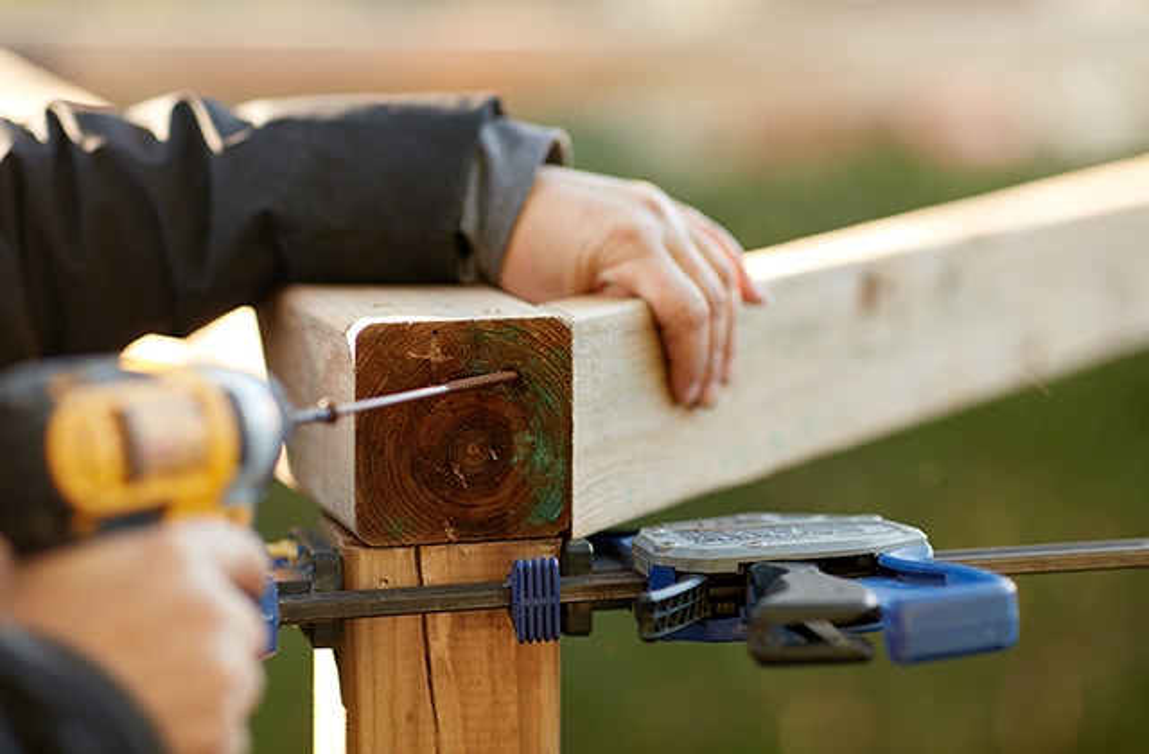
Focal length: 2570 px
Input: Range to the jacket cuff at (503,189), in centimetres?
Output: roughly 117.8 cm
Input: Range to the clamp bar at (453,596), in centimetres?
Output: roughly 100.4 cm
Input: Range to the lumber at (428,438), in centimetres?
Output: roughly 101.8 cm
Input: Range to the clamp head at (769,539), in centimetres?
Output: roughly 102.8 cm
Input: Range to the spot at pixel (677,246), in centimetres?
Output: roughly 116.4 cm
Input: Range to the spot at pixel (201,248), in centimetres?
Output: roughly 116.4 cm
